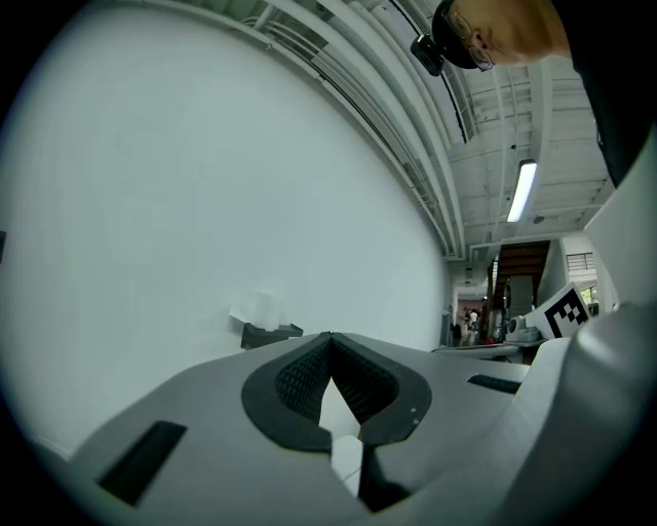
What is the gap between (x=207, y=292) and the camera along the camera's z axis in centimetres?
36.7

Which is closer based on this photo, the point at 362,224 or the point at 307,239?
the point at 307,239

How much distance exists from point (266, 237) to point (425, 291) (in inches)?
81.10

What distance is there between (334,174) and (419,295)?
1.604m

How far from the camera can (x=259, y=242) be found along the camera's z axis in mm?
485

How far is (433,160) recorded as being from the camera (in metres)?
1.411

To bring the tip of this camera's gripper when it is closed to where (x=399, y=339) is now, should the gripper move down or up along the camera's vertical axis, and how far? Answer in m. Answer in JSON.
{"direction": "down", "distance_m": 0.627}

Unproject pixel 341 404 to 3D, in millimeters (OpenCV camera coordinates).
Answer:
(66, 796, 682)

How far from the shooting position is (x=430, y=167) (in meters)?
1.239

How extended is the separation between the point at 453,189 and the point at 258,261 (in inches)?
81.85

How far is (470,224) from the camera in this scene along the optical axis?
244.3cm

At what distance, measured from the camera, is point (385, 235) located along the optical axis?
1.113 meters

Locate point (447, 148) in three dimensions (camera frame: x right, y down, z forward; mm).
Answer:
(1098, -1057, 1047)

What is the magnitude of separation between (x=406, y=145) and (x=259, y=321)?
1.767 meters

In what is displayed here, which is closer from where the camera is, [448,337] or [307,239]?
[307,239]

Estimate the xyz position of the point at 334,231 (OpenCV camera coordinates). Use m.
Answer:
(0.023, -0.144, 0.735)

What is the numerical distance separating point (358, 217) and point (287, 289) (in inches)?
23.41

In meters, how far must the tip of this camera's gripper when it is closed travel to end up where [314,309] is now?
0.532

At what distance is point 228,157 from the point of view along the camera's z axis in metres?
0.414

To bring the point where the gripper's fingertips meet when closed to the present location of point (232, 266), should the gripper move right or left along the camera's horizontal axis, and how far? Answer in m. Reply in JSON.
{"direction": "left", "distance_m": 0.299}

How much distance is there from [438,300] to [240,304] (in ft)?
10.775

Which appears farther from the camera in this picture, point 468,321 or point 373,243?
point 468,321

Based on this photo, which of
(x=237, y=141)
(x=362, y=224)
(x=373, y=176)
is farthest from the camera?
(x=373, y=176)

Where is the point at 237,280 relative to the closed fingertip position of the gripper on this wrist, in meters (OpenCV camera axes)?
(-0.286, 0.006, 0.319)

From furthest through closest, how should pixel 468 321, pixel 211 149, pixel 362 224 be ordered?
pixel 468 321
pixel 362 224
pixel 211 149

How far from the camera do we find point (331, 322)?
675 millimetres

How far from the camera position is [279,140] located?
1.811ft
